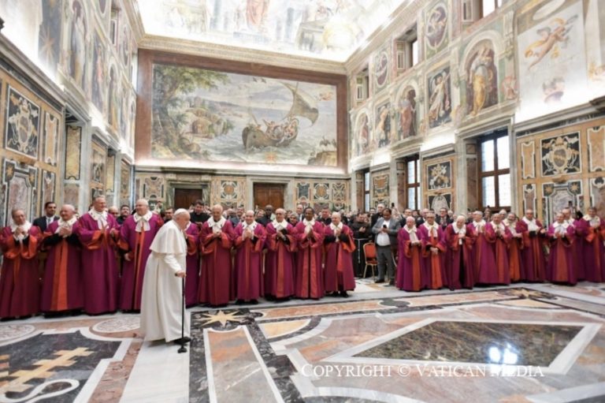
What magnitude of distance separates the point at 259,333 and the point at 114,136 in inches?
416

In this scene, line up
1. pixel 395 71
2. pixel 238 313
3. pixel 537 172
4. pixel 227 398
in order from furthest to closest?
pixel 395 71 > pixel 537 172 > pixel 238 313 > pixel 227 398

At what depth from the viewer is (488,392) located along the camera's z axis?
2.90 meters

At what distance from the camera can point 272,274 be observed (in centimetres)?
657

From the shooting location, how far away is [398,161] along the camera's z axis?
14891mm

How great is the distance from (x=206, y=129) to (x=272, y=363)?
1548 cm

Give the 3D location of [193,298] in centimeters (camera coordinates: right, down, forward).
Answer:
(-191, 170, 599)

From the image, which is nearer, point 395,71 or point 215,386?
point 215,386

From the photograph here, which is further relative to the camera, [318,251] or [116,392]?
[318,251]

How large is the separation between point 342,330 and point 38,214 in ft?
19.9

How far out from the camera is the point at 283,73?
18.7 metres

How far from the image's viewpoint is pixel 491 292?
7.06 meters

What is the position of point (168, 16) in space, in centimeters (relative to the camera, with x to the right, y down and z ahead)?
(-638, -880, 1636)

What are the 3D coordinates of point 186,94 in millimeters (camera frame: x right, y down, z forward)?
(-5799, -5347, 17094)

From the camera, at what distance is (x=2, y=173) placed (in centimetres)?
531

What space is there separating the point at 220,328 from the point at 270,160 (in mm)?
14216

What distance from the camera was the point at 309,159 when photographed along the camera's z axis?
19.0 metres

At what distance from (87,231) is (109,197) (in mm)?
7533

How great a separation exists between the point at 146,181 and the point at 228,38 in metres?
8.43

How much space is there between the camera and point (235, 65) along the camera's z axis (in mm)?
17984

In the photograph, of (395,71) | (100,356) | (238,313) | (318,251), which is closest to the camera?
(100,356)

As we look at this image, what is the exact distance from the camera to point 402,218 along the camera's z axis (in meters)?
9.28

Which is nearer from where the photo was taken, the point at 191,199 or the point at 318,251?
the point at 318,251
